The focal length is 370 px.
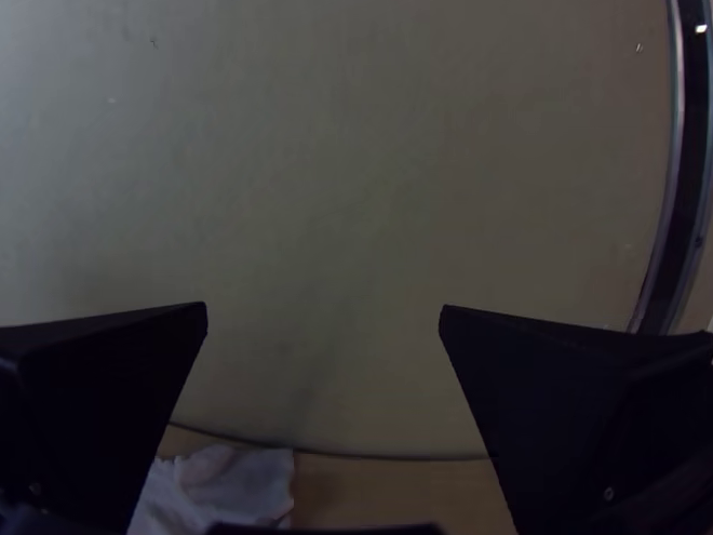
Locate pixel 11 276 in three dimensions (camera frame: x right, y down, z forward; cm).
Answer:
(-62.5, 4.3, 46.1)

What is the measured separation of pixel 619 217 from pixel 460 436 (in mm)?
370

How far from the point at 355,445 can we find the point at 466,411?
16.7cm

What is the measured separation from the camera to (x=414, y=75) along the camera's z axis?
33.2cm

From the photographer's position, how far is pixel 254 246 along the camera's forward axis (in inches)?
16.14

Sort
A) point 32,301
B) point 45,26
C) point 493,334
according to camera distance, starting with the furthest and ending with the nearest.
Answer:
point 32,301
point 45,26
point 493,334

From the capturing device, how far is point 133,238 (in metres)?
0.416

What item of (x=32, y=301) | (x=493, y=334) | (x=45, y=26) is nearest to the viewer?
(x=493, y=334)

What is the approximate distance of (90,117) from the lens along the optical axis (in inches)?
13.96

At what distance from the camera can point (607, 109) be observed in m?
0.330

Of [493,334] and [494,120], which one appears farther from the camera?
[494,120]

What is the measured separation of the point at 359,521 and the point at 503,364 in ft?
1.466

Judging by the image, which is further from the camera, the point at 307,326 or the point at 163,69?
the point at 307,326

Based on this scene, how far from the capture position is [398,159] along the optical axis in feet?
1.201

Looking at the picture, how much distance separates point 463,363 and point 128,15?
48.6 centimetres

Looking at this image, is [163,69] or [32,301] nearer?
[163,69]

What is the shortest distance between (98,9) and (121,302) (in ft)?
1.342

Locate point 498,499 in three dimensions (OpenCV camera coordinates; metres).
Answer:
(0.205, 0.335, 0.424)

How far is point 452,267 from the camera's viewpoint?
1.337 ft

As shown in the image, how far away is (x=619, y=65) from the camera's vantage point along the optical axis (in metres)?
0.307

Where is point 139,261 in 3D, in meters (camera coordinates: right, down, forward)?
(-0.282, -0.002, 0.428)

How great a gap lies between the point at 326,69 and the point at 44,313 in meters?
0.613

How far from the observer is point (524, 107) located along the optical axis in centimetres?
33.7
